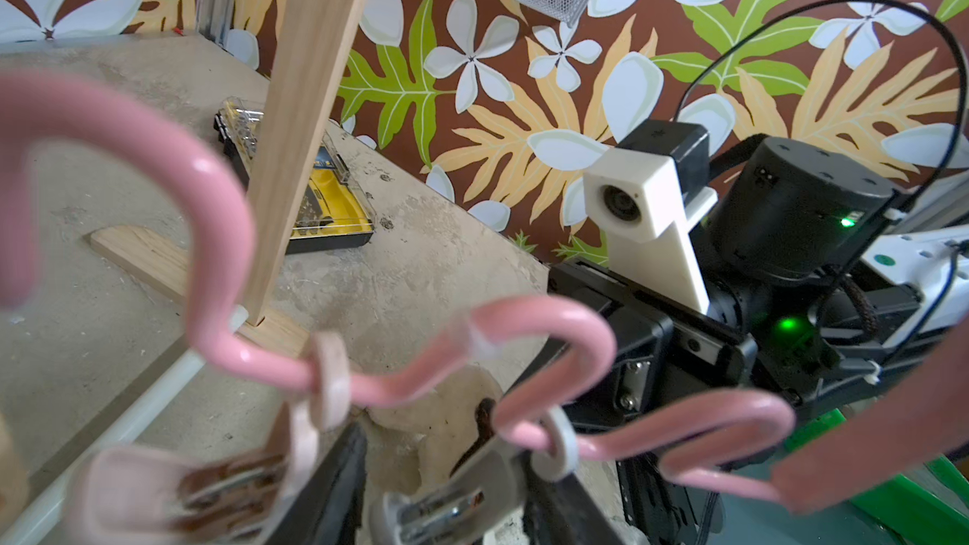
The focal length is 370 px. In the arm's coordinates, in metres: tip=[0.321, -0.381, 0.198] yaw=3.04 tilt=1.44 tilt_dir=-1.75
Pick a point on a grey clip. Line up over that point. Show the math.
Grey clip: pixel (437, 507)
Spot straight below the gripper: (447, 439)
Error right in the image ≈ -0.001 m
Error up in the image ≈ -0.012 m
Image right, in the arm's axes = (cos(yaw), sin(yaw)) = (cos(3.04), sin(3.04)) = (-0.995, 0.101)
Image up, in the arm's axes = (-sin(yaw), cos(yaw)) = (-0.101, -0.995)
Move = error right × image right + error up × image up = -0.001 × (-0.995, 0.101) + (-0.012) × (-0.101, -0.995) = (0.002, 0.012) m
Target = tip + move = (0.321, -0.381) + (0.002, 0.012) = (0.323, -0.369) m
Length of the move = √(0.002² + 0.012²) = 0.012 m
Lined up before the move (within 0.02 m)? 0.012 < 0.02, so yes
